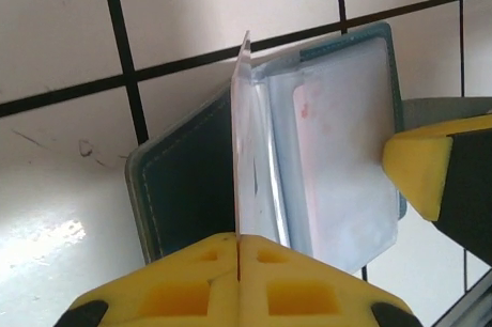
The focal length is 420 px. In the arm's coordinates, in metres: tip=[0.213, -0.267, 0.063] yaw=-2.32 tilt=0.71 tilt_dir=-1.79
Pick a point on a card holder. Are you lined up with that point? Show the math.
Card holder: at (181, 177)
Where the gripper would land if lowered vertically: (173, 216)
Gap right in the picture ≈ 0.005 m
Gap up in the picture ≈ 0.010 m
Picture right, in the arm's axes = (cos(yaw), sin(yaw)) = (cos(-2.32), sin(-2.32)) = (-0.681, -0.732)
Picture up, in the arm's axes = (-sin(yaw), cos(yaw)) = (0.732, -0.681)
Move = gap right × picture right + gap up × picture up = 0.005 × (-0.681, -0.732) + 0.010 × (0.732, -0.681) = (0.004, -0.010) m
New position = tip + move = (0.213, -0.267) + (0.004, -0.010) = (0.217, -0.277) m
Length of the move = √(0.004² + (-0.010)²) = 0.011 m
Lined up (within 0.02 m)? 0.011 < 0.02, so yes
